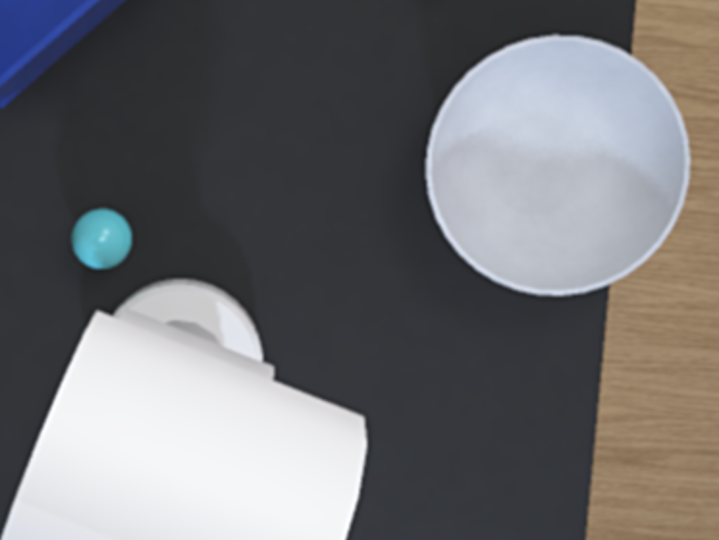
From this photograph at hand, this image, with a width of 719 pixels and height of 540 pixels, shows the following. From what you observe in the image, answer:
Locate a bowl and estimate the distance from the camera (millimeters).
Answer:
[558, 164], 839 millimeters

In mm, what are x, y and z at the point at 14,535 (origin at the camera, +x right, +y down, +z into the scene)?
(-111, 86, 344)

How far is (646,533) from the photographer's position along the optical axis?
1.72 metres

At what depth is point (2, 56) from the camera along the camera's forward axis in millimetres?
780

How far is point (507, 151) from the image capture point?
83.4cm

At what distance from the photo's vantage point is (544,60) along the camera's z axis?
80.3cm

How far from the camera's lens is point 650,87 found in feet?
2.61

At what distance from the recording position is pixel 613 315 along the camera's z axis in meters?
1.67

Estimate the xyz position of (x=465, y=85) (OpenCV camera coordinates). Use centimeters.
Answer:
(7.3, -12.9, 78.0)

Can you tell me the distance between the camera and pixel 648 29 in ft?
5.33

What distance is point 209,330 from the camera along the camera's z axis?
0.79 m

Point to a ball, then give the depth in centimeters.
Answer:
(101,238), 76.6 centimeters
